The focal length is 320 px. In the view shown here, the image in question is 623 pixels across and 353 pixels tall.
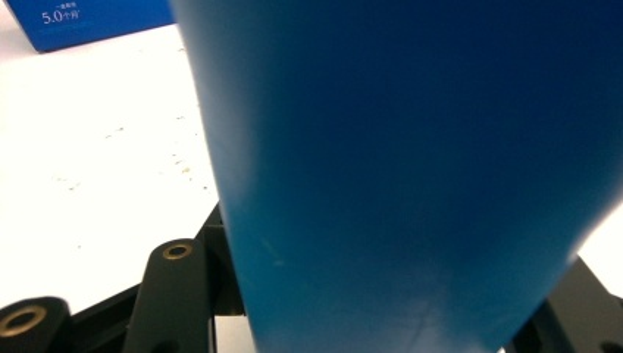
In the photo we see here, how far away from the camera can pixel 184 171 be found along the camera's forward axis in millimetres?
214

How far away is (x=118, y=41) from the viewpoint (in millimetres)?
359

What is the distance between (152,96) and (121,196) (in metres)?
0.119

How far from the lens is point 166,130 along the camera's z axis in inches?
9.68

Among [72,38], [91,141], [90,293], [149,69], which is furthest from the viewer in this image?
[72,38]

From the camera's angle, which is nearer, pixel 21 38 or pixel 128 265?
pixel 128 265

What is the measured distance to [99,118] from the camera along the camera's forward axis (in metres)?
0.254

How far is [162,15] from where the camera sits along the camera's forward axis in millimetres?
386

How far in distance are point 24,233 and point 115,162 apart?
2.52 inches

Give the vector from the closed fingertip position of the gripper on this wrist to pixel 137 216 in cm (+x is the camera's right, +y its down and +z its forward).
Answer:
(-11.0, 1.7, 7.4)

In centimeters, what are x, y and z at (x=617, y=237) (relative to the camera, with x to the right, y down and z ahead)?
(17.9, 3.6, 18.5)

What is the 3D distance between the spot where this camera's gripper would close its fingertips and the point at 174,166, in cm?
14.7

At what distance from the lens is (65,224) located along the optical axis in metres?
0.181

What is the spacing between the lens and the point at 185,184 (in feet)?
0.674

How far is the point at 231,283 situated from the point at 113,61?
335mm

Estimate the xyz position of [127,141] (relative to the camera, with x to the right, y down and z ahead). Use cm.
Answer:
(-13.5, -2.5, 23.4)

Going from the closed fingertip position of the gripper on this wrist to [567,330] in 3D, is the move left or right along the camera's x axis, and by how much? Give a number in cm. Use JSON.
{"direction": "right", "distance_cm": 3.8}

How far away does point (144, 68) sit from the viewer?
31.5 centimetres

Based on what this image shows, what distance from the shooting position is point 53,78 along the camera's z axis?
0.975 feet

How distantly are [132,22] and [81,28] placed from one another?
0.052 m

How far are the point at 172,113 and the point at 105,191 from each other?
0.088 m

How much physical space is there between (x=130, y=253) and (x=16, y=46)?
33.8cm

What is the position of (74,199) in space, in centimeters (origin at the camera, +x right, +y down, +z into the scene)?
(-14.5, 1.4, 19.4)

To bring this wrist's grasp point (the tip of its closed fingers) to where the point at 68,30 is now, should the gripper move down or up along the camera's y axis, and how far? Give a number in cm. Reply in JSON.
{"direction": "up", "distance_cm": 16.0}

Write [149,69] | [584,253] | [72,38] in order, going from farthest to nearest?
[72,38]
[149,69]
[584,253]

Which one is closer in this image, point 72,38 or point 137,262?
point 137,262

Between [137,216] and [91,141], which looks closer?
[137,216]
